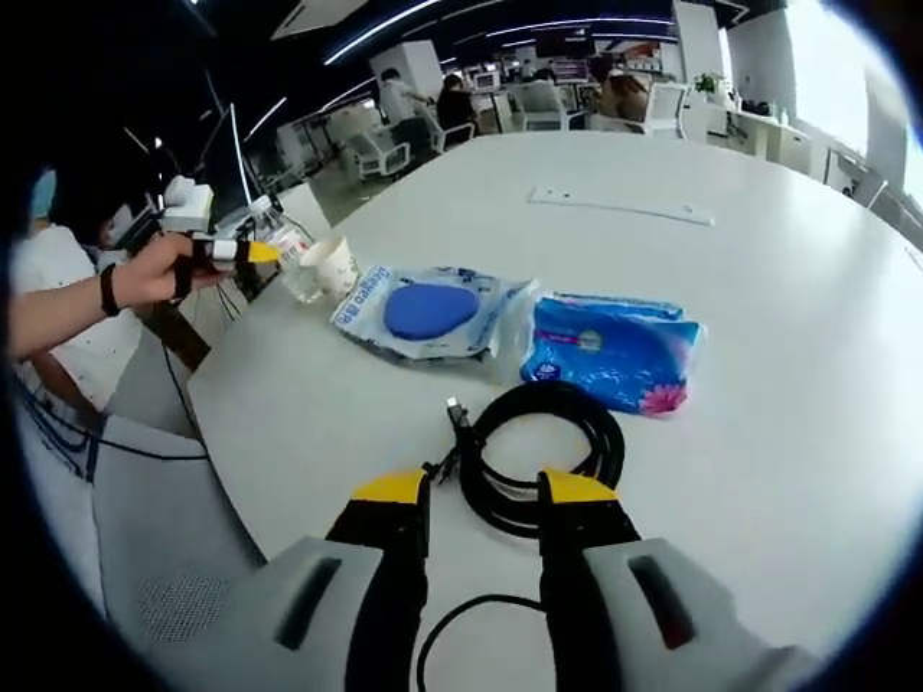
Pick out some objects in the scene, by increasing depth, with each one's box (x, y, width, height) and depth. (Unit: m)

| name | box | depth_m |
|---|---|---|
| coiled black cable | [428, 381, 196, 158] | 0.162 |
| blue tissue pack | [521, 294, 183, 123] | 0.207 |
| white wet wipes pack | [332, 265, 206, 100] | 0.270 |
| paper cup | [300, 236, 61, 67] | 0.311 |
| clear plastic bottle | [249, 196, 73, 108] | 0.322 |
| white plastic strip | [528, 186, 187, 40] | 0.449 |
| white office chair | [513, 81, 73, 50] | 1.942 |
| white office chair | [421, 108, 55, 46] | 2.398 |
| white office chair | [348, 133, 63, 47] | 2.600 |

